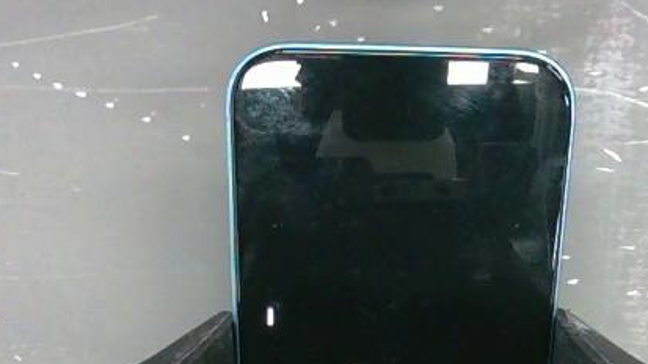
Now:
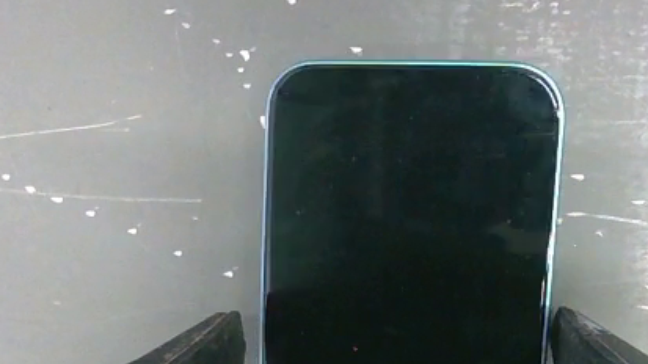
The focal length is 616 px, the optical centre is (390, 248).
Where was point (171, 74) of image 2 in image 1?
out of view
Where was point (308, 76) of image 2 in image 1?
moved
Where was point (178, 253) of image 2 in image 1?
[186, 137]
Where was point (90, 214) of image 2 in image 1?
[109, 105]
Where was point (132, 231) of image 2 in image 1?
[146, 119]
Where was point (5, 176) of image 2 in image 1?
[36, 75]
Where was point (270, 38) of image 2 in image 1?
out of view
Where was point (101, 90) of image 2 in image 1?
out of view
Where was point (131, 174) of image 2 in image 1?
[147, 69]
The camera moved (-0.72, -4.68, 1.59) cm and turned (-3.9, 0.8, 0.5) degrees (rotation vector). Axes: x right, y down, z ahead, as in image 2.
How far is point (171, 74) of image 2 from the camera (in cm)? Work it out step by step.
Same point in image 1: out of view, so can't triangulate
Depth by eye: about 15.9 cm
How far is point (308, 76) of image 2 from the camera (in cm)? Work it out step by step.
Same point in image 1: it moved, so can't triangulate
Depth by eye: about 14.7 cm
